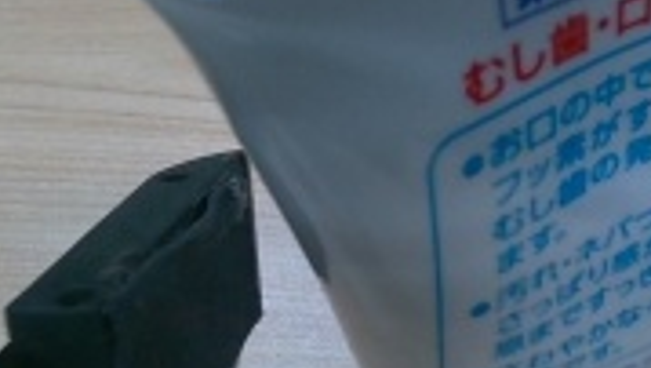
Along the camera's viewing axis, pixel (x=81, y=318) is 70 mm out.
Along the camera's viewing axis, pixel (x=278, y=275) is 192 mm out.
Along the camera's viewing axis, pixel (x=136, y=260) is 77 mm out.
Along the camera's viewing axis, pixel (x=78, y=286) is 73 mm out.
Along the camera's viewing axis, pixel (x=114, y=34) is 233 mm out.
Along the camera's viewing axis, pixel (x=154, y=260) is 77 mm out.
